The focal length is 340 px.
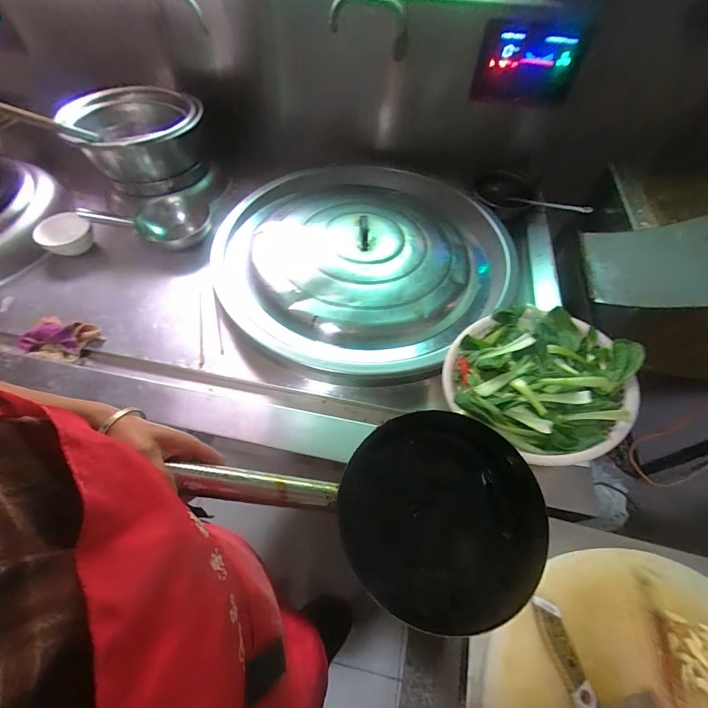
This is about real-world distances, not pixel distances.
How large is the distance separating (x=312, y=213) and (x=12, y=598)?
983mm

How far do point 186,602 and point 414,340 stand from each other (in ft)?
2.06

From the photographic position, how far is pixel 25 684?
0.429 feet

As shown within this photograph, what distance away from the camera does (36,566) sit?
15.4cm

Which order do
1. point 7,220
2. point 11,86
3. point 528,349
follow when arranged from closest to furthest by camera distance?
point 528,349 < point 7,220 < point 11,86

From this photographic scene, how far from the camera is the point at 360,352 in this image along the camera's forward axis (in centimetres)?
73.7

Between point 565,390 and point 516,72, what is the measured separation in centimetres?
97.2

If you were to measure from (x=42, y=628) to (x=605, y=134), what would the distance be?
1.59m

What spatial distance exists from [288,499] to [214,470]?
80 millimetres

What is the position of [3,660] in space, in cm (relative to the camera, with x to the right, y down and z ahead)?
(-13.5, 11.8, 13.1)

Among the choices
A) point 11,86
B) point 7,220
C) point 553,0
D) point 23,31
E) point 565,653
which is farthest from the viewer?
point 11,86

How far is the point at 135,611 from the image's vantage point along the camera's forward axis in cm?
17.3

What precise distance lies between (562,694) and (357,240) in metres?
0.85

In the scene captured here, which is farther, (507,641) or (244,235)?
(244,235)

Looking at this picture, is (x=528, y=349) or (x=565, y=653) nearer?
(x=565, y=653)

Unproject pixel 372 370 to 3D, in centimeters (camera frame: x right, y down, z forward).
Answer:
(3.8, 3.4, 68.8)

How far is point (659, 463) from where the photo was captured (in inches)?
43.86

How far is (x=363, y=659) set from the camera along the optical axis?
40.31 inches

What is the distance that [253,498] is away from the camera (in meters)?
0.33

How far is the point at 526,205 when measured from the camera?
1.01 m

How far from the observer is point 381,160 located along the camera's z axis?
1160 millimetres

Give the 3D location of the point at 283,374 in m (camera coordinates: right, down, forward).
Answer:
(-0.153, 0.045, 0.732)

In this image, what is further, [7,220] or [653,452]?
[653,452]
